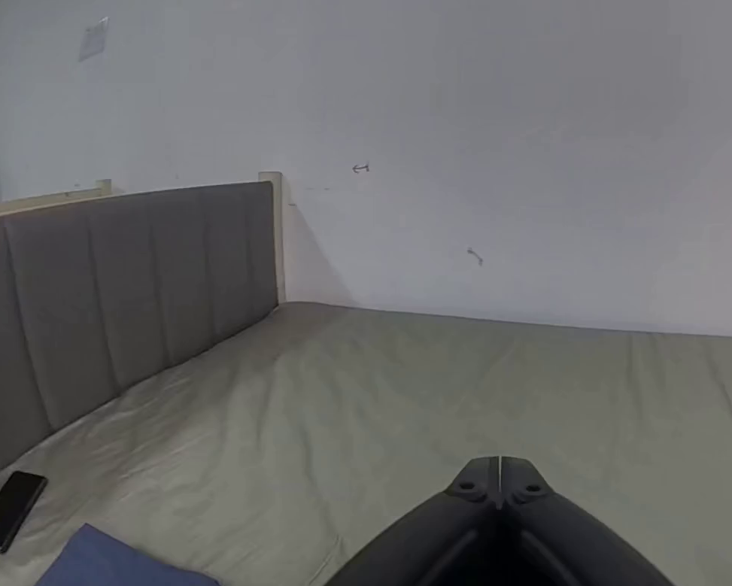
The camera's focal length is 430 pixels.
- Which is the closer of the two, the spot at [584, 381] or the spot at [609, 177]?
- It's the spot at [584, 381].
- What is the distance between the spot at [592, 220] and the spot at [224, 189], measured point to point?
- It comes to 94.0cm.
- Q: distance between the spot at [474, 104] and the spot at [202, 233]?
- They're about 73.9cm apart.
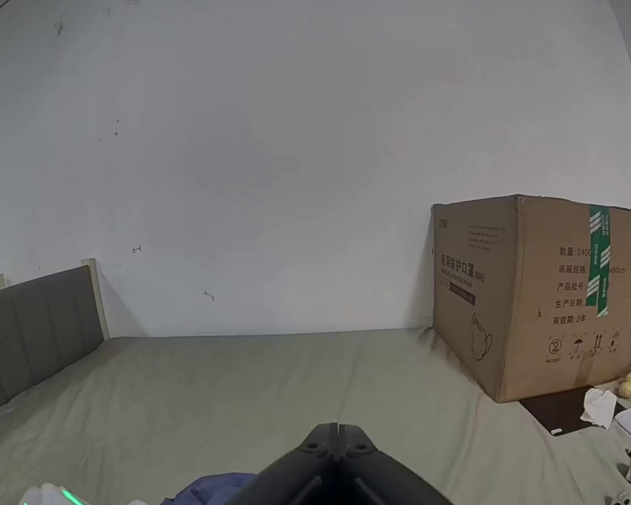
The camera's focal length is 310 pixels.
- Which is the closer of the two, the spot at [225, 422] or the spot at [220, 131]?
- It's the spot at [225, 422].
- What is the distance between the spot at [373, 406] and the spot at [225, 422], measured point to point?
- It comes to 35.1cm.
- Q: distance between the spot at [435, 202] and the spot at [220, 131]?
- They're about 90.7cm apart.
